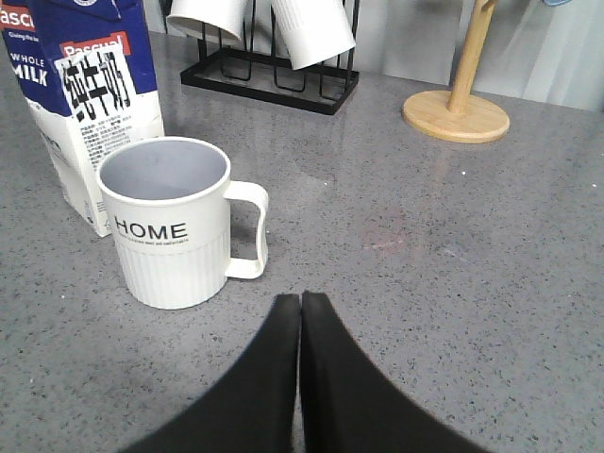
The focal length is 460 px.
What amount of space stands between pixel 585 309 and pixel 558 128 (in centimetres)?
32.6

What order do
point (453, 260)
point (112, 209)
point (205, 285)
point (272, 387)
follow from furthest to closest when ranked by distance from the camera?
point (453, 260) → point (205, 285) → point (112, 209) → point (272, 387)

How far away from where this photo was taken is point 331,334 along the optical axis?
8.9cm

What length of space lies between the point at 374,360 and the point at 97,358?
0.583 ft

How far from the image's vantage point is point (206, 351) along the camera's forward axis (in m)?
0.31

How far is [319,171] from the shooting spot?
495 millimetres

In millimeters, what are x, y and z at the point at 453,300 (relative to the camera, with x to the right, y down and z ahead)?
(117, 64, 354)

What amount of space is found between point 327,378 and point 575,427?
0.908ft

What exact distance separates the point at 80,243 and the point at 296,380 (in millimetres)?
337

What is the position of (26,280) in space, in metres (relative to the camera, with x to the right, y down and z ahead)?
(-0.200, 0.048, 0.345)

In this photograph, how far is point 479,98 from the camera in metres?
0.64

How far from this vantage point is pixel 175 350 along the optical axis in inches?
12.03

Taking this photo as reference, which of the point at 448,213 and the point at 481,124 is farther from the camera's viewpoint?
the point at 481,124

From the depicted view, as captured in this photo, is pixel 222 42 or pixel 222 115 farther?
pixel 222 42

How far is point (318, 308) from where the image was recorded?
0.10m

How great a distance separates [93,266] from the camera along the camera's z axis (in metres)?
0.36

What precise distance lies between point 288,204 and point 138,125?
5.94 inches

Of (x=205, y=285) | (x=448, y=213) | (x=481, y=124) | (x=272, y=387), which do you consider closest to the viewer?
(x=272, y=387)

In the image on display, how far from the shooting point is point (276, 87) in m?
0.64

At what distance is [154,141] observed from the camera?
13.21 inches

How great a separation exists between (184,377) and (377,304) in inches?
5.71

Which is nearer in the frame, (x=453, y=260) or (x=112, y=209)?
(x=112, y=209)

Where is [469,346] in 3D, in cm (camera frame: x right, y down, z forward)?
(11.6, 8.9, 31.9)
